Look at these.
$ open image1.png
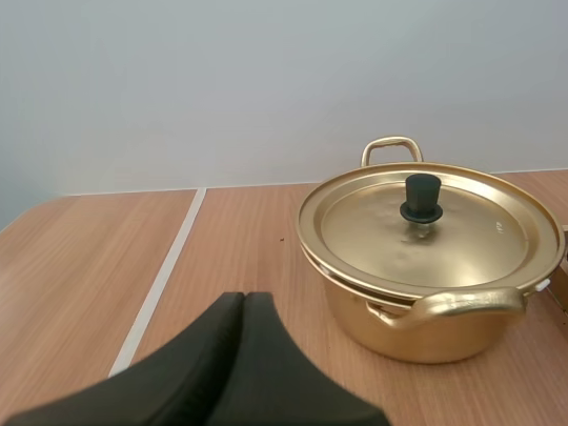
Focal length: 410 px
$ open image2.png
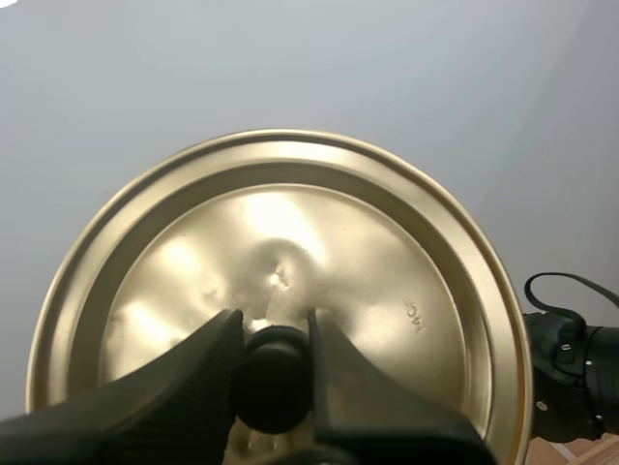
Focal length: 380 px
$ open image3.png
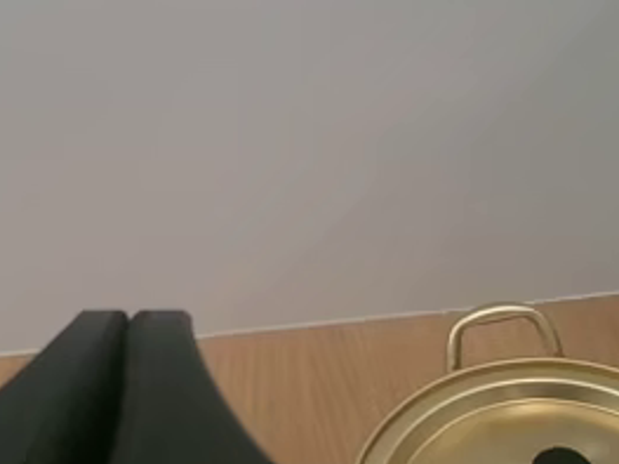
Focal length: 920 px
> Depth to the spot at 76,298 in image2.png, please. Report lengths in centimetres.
13.4
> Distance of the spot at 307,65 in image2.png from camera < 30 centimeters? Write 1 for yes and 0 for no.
0
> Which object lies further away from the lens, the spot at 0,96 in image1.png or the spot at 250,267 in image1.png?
spot at 0,96 in image1.png
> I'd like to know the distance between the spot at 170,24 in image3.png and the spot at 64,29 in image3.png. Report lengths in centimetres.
5.7
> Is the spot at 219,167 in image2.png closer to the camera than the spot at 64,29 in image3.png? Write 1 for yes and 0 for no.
1
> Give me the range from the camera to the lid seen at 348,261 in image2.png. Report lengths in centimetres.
14.0
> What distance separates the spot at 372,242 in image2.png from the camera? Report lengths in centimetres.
14.1
